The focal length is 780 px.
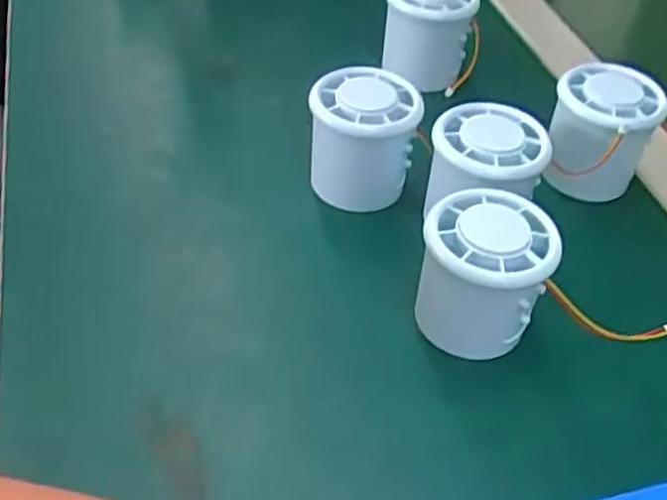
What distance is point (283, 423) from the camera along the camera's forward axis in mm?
323

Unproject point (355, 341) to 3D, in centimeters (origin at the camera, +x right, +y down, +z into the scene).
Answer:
(1.0, 4.1, 34.9)

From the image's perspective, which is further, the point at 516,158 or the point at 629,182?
the point at 629,182

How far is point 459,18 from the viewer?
0.489 meters

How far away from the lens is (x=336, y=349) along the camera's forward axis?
0.346 meters

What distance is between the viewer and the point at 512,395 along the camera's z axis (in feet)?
1.111

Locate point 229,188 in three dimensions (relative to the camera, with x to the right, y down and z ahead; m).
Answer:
(-0.056, -0.033, 0.424)

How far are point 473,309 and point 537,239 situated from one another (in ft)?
0.131

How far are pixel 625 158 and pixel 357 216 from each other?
0.502 feet

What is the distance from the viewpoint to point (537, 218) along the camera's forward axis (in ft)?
1.111

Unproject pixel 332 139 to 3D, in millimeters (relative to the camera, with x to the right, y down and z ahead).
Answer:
(-1, -56, 397)

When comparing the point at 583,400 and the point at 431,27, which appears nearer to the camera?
the point at 583,400

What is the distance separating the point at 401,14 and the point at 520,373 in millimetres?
249

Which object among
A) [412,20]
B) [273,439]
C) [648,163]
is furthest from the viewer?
[412,20]

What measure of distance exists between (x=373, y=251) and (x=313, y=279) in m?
0.043

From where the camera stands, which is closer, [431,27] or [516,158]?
[516,158]

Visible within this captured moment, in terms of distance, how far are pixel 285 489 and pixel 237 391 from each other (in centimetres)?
4.6

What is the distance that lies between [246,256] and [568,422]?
6.61 inches

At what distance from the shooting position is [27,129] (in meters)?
0.413

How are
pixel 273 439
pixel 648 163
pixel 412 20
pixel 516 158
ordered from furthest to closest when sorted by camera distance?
pixel 412 20, pixel 648 163, pixel 516 158, pixel 273 439

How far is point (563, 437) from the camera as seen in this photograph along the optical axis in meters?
0.329

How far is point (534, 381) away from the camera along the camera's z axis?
341mm

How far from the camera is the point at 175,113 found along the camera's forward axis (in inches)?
18.45
